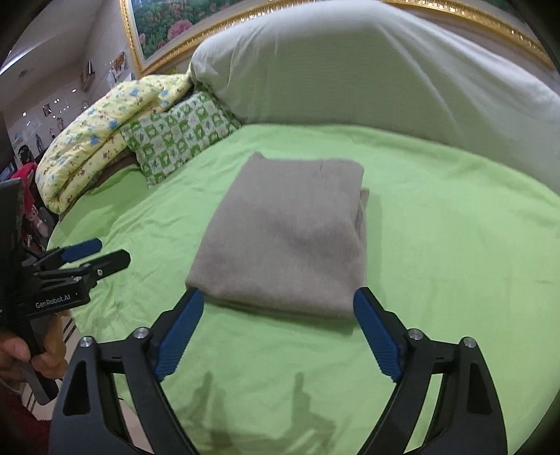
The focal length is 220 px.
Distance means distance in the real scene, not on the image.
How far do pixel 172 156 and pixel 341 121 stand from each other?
49.3 cm

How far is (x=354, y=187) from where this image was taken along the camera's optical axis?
29.6 centimetres

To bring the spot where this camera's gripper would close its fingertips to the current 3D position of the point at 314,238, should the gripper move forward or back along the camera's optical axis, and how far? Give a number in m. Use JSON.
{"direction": "forward", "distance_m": 0.119}

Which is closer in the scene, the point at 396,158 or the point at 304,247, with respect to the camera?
the point at 304,247

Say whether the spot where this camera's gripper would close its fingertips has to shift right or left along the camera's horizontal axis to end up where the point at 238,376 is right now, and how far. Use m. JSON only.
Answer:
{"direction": "left", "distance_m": 0.047}

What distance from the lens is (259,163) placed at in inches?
15.66

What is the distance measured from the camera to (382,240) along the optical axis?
0.975 ft

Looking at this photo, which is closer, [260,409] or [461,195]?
[260,409]

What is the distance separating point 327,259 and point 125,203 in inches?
22.62

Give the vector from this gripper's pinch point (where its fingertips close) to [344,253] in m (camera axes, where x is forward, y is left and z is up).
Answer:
(0.106, -0.073, 0.013)

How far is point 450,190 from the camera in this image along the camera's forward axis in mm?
329

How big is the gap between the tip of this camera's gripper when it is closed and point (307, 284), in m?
0.108

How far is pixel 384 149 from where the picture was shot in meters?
0.428

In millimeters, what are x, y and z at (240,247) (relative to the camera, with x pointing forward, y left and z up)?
(272, 49, -19)

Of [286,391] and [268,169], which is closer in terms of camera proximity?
[286,391]

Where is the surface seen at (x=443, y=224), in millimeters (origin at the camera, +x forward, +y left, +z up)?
(289, -282, 15)

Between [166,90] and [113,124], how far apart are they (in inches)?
8.84

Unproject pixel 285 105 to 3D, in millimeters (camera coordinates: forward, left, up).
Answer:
(517, -19, 348)

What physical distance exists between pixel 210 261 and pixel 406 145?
493 millimetres

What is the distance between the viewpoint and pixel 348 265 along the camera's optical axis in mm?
229

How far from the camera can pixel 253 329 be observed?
24.0cm

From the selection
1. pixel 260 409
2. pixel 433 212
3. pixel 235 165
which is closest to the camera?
pixel 260 409

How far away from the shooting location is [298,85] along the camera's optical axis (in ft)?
1.484

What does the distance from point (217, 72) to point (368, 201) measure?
1.888ft

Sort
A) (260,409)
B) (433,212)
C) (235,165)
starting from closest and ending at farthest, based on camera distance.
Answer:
(260,409), (433,212), (235,165)

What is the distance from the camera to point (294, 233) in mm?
256

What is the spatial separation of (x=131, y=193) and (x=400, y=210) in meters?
0.680
